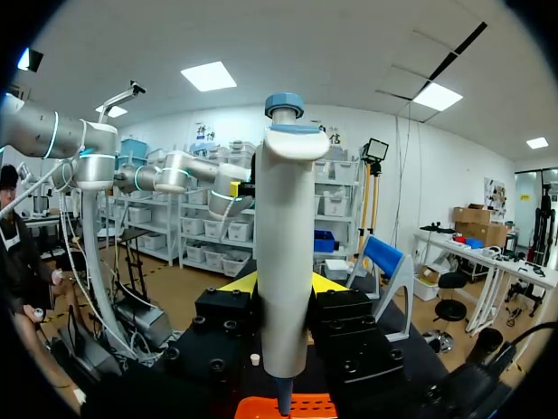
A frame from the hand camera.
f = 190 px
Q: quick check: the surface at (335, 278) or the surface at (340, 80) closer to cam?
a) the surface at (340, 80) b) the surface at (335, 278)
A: b) the surface at (335, 278)
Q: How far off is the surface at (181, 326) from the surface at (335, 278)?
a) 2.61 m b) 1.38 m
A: b) 1.38 m
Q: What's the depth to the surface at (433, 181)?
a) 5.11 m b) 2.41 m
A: b) 2.41 m
